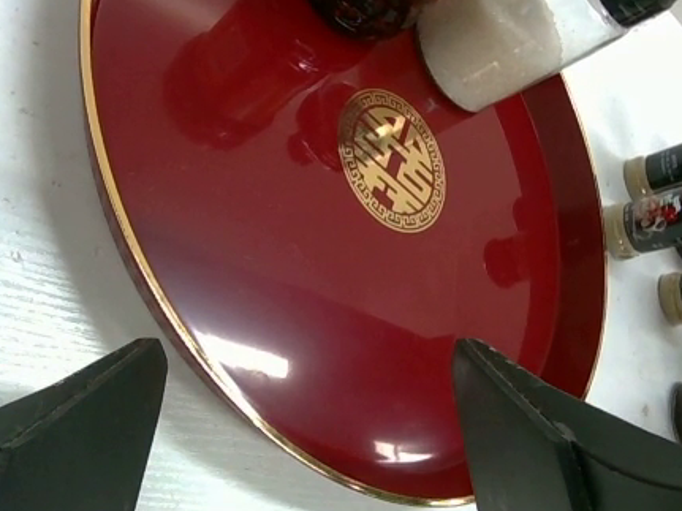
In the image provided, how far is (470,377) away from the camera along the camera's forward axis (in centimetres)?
13.3

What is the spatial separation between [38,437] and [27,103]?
0.137 metres

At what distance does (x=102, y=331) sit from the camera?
18.4cm

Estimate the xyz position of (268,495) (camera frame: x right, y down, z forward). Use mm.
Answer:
(-25, 83, 207)

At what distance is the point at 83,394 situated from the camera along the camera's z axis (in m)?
0.100

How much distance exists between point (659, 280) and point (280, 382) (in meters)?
0.364

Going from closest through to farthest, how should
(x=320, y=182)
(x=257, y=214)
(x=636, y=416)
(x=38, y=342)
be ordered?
(x=38, y=342), (x=257, y=214), (x=320, y=182), (x=636, y=416)

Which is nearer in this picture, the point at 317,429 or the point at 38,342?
the point at 38,342

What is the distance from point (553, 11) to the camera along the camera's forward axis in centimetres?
27.4

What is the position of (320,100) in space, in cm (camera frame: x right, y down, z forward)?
(-0.9, -6.6, 26.7)

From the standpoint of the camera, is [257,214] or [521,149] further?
[521,149]

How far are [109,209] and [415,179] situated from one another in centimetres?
16.0

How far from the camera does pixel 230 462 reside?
0.201 metres

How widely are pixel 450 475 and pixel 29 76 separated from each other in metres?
0.211

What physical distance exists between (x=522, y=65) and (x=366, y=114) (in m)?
0.081

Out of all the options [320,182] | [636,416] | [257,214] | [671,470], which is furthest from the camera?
[636,416]

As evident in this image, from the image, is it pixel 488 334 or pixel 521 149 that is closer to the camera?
pixel 488 334

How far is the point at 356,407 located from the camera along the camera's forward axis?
23.9 centimetres

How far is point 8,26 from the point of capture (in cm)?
18.8

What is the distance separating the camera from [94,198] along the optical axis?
19.3cm

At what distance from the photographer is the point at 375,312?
0.258 m

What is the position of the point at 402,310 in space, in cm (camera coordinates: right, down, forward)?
(2.7, 2.4, 26.9)
